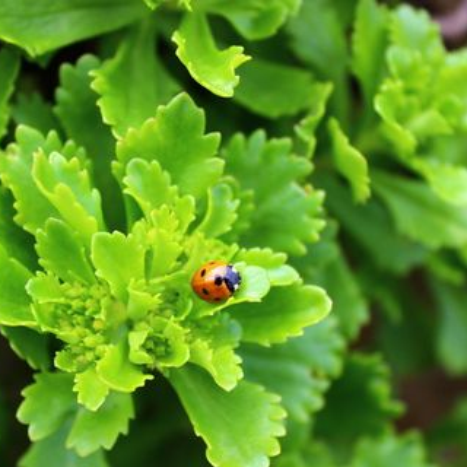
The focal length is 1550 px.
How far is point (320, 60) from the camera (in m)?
0.259
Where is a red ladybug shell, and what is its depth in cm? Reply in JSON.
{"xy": [215, 282], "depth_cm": 20.9}
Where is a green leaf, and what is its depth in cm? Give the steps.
Pixel: (89, 130)
Edge pixels: (69, 64), (118, 225)
Size in the image = √((118 - 69)² + (225 - 64)²) = 168 px
Physical size ≈ 2.5 cm
Distance from the camera = focal length · physical size / size in the image = 1550 · 2.5 / 168 = 23.1 cm
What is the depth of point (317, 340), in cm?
24.6
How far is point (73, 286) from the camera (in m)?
0.216
